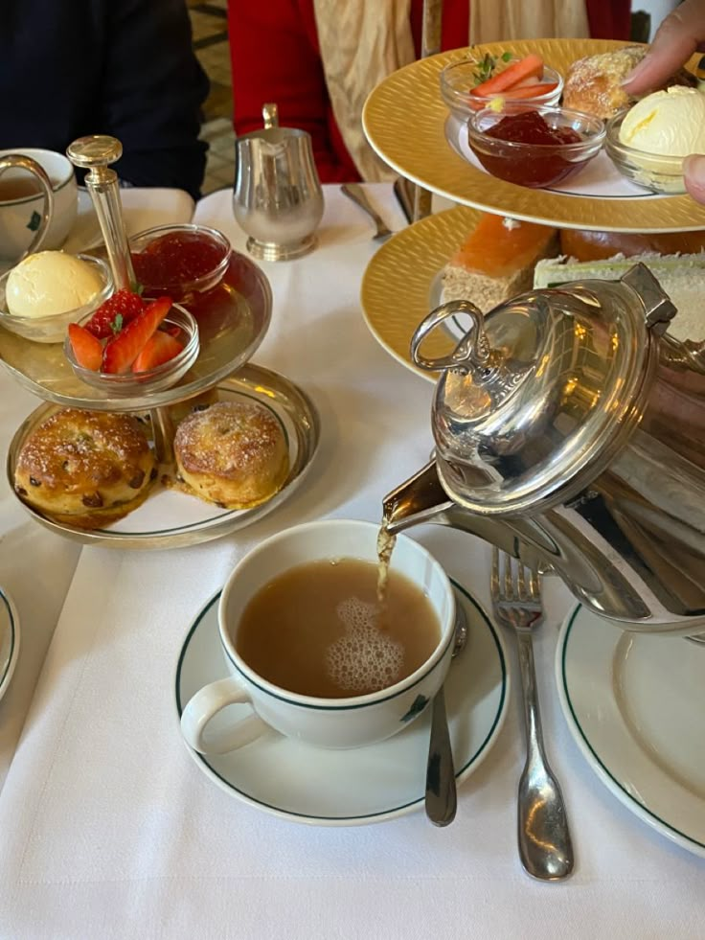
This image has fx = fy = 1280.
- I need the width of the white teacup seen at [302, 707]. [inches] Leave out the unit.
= 3.9
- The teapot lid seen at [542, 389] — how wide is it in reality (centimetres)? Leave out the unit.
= 11.3
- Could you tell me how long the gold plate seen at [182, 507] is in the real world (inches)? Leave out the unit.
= 6.3
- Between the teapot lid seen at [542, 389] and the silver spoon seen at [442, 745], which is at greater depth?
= silver spoon
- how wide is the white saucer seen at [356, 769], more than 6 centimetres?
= Yes.
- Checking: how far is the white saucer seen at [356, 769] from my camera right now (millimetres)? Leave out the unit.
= 564
